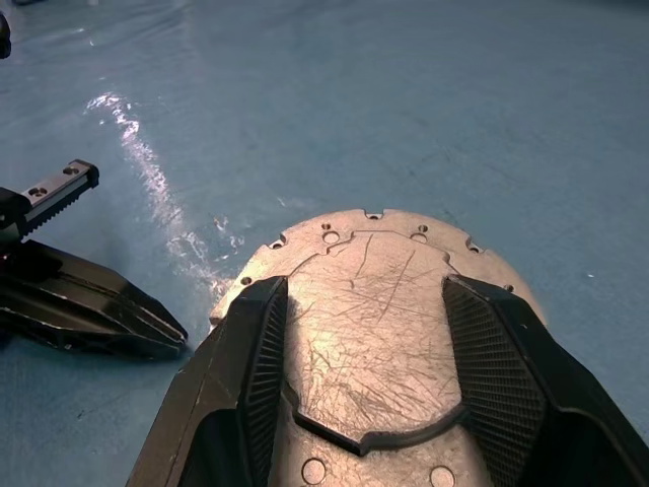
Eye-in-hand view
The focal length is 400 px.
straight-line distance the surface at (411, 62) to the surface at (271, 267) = 26.0 cm
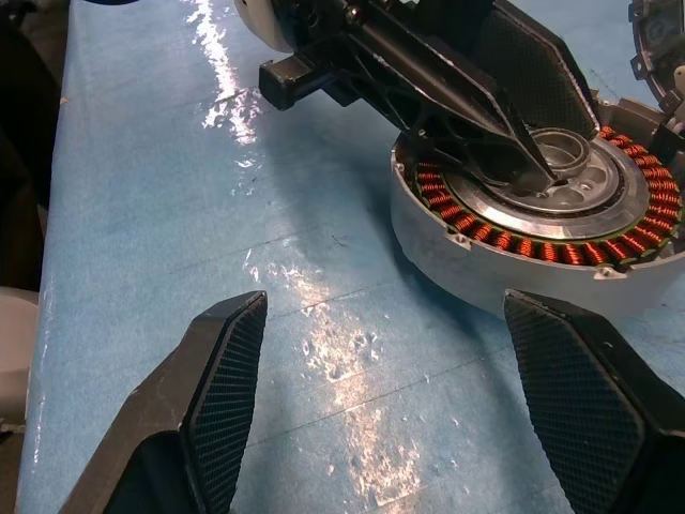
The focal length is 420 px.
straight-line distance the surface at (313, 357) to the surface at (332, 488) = 3.8 cm
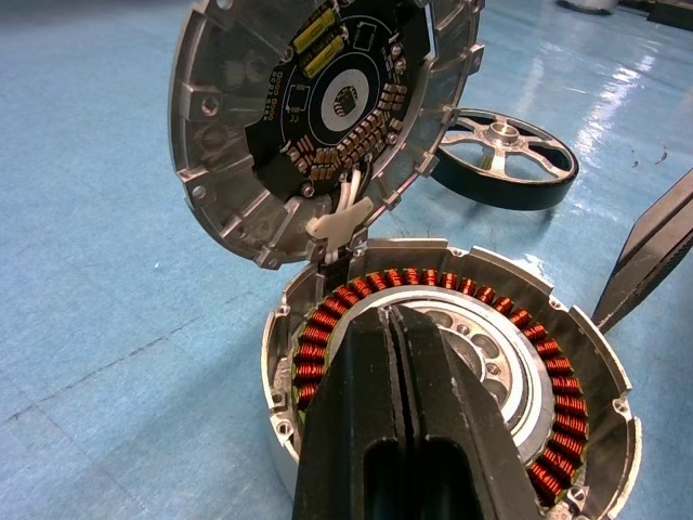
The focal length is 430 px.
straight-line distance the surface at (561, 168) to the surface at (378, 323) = 19.7 cm
